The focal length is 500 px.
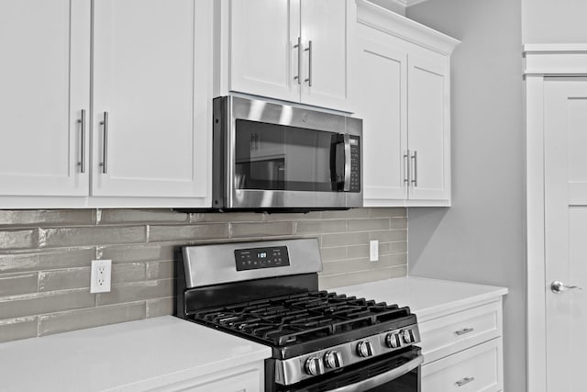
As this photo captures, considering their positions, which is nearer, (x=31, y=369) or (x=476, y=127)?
(x=31, y=369)

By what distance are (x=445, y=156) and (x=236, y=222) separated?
134 centimetres

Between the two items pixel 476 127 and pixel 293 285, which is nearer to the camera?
pixel 293 285

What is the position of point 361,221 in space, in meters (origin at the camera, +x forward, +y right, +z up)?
(2.82, 0.39, -0.14)

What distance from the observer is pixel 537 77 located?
264 centimetres

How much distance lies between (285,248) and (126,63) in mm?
1092

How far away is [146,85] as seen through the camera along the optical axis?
1609 mm

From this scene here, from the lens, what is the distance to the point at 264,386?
155cm

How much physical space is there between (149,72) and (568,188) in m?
2.19

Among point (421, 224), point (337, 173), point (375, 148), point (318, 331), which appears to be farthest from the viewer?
point (421, 224)

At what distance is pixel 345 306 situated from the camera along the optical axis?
6.74 ft

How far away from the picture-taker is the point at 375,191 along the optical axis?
2447 millimetres

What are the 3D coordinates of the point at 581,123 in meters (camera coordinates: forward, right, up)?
(2.64, 1.52, 0.38)

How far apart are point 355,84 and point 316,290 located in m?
0.97

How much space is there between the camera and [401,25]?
254cm

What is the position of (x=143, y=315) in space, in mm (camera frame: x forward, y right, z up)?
(1914, -574, -456)

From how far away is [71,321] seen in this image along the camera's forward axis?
1737mm

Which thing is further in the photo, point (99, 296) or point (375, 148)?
point (375, 148)

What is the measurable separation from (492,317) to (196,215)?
64.6 inches

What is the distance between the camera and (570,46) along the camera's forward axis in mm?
2586

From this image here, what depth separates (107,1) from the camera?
1.52 metres

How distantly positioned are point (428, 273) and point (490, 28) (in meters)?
1.45

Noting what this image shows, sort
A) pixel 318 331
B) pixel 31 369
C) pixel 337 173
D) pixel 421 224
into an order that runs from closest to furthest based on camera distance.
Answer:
1. pixel 31 369
2. pixel 318 331
3. pixel 337 173
4. pixel 421 224
